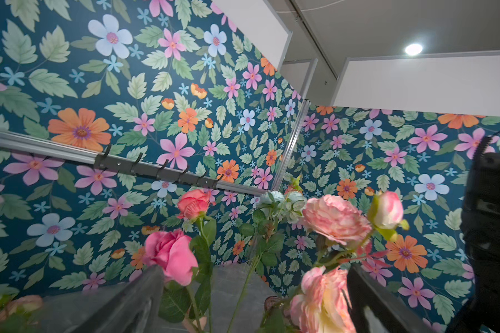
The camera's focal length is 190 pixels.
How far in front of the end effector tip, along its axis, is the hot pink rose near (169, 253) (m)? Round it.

0.07 m

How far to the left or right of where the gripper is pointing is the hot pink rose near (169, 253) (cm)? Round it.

Left 9 cm

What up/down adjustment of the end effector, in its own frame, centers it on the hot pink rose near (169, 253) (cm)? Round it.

Down 7 cm

